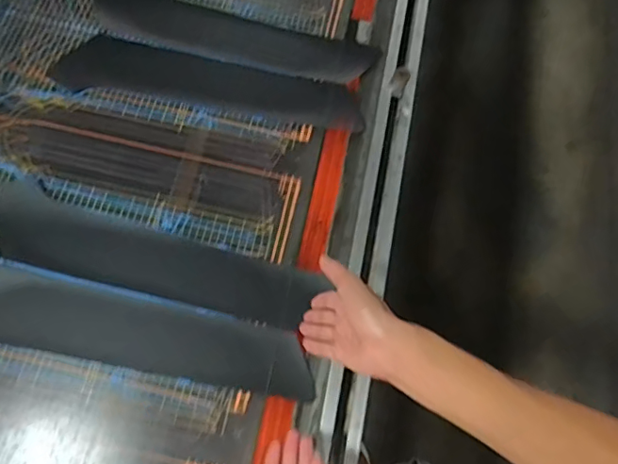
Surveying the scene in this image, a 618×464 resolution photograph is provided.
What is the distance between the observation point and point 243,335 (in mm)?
658

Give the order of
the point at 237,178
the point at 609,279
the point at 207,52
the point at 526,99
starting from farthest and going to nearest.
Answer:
the point at 526,99
the point at 609,279
the point at 207,52
the point at 237,178

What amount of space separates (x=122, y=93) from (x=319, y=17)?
0.342 metres

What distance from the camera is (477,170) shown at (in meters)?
1.745

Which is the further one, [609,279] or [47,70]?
[609,279]

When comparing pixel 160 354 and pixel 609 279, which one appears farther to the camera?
pixel 609 279

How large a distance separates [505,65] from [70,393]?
182.9cm

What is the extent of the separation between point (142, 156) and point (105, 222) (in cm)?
11.3

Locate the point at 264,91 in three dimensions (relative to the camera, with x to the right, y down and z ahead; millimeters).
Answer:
(-70, -218, 812)

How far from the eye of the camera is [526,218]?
5.582 feet

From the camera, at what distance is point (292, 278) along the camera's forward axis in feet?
2.288

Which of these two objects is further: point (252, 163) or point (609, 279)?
point (609, 279)

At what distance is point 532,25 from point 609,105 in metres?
0.418

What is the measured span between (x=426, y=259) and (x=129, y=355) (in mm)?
1136

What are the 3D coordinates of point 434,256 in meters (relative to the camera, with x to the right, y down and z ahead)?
(0.382, 0.073, 1.627)

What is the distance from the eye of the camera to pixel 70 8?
0.839 metres

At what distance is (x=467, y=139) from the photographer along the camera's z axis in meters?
1.777

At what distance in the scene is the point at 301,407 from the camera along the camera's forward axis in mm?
643

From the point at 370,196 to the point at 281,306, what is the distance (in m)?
0.195

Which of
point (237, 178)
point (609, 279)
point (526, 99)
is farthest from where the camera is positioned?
point (526, 99)

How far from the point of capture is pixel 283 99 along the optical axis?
808 millimetres

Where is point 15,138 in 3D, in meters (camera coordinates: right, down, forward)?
(-0.429, -0.137, 0.746)

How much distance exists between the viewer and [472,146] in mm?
1770
